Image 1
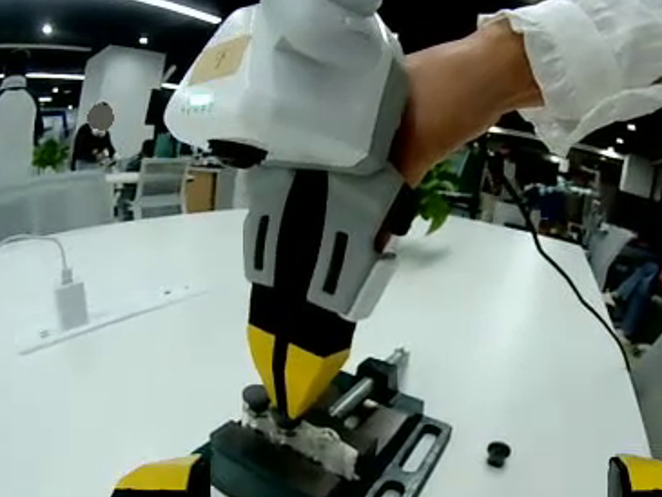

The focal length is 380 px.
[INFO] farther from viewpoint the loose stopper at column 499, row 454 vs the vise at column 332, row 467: loose stopper
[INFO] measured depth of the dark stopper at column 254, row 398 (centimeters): 20.5
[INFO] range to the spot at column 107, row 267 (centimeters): 62.7
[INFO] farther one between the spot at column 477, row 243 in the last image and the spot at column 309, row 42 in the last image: spot at column 477, row 243 in the last image
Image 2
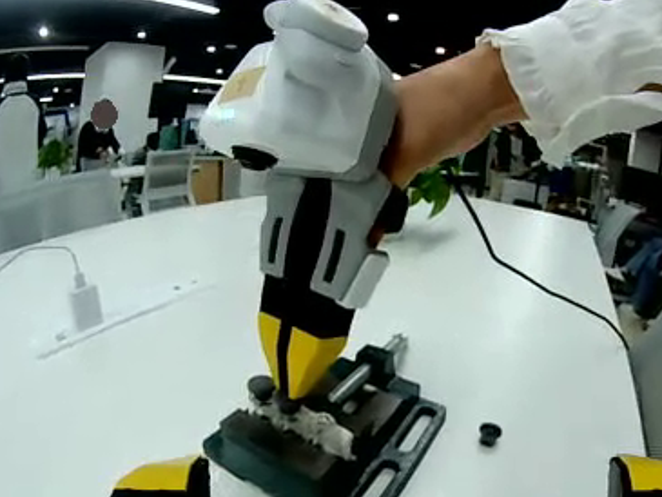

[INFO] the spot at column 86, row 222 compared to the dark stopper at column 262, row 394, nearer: dark stopper at column 262, row 394
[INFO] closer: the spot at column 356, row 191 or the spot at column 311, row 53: spot at column 311, row 53
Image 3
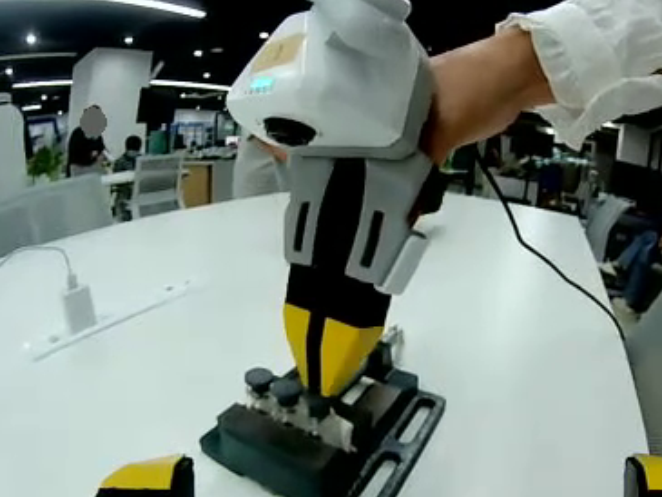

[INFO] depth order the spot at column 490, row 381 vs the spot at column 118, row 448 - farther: spot at column 490, row 381
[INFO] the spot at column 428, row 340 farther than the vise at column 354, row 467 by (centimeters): 21.5
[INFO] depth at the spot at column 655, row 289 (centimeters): 183.7
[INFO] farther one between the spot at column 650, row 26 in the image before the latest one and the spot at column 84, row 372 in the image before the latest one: spot at column 84, row 372 in the image before the latest one
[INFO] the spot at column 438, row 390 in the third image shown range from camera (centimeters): 32.3
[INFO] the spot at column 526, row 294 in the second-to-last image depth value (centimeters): 60.0
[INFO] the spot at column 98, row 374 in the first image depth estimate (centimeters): 30.6
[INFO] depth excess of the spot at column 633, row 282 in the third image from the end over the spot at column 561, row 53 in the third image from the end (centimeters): 186.2
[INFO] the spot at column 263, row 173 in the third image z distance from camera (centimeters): 174.2
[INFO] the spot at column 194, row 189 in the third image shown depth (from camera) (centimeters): 486.0
